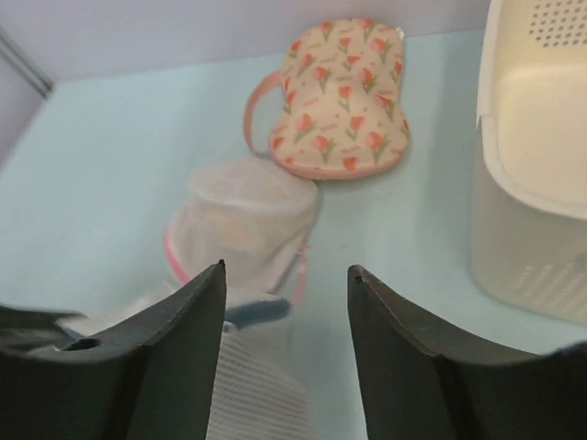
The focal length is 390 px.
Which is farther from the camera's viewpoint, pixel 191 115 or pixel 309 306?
pixel 191 115

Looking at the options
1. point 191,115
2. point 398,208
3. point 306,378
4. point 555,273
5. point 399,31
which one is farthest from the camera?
point 191,115

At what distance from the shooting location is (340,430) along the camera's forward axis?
0.359 metres

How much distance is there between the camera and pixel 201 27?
67.4cm

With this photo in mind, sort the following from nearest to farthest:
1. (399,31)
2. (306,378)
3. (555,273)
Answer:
(555,273) → (306,378) → (399,31)

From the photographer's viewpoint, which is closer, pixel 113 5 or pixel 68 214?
pixel 68 214

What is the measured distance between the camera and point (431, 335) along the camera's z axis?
0.081 metres

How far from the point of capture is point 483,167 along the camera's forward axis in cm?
26.0

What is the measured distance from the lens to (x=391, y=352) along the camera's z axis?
0.082 meters

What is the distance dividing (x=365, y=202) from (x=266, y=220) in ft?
0.443

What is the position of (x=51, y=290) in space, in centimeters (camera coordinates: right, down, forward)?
(-34.4, 10.1, 54.2)

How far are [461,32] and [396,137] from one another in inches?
10.10

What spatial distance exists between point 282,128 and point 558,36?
1.159 feet

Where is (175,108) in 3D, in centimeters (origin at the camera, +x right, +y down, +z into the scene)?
(-20.7, -19.6, 68.5)

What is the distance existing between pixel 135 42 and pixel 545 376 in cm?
83.2

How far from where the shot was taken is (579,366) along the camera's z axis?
34 mm

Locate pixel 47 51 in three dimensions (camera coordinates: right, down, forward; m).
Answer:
(-0.500, -0.343, 0.787)

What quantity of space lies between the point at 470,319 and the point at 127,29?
2.377 feet

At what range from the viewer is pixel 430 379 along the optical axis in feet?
0.198

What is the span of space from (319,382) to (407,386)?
13.45 inches

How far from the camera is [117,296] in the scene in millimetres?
506

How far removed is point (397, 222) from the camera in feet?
1.498

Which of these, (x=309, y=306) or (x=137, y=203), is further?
(x=137, y=203)
